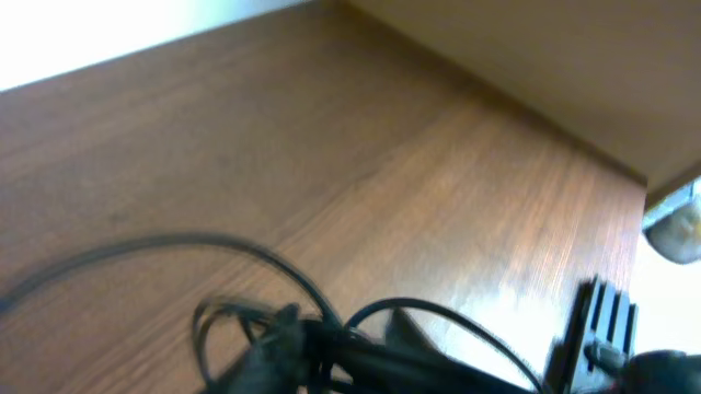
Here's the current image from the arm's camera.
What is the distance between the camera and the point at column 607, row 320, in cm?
About 43.3 cm
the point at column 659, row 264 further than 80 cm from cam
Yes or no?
Yes
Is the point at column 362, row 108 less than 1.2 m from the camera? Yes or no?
Yes
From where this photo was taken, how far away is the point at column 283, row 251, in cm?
About 40.7 cm
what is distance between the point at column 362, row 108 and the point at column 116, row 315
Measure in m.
About 0.449 m
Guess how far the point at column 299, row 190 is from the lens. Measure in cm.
About 46.7 cm
